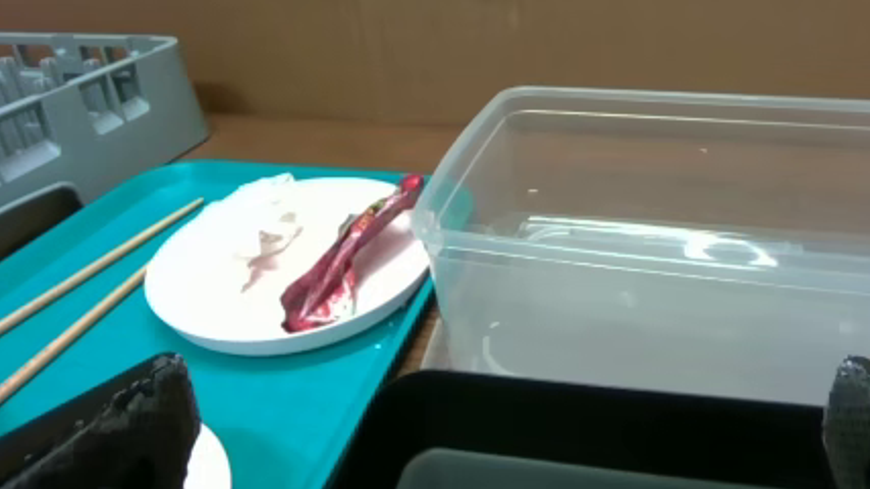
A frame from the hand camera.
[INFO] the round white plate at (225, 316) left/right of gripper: Left.
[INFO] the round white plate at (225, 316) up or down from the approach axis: Down.
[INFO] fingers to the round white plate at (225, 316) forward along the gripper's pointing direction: 9.8 in.
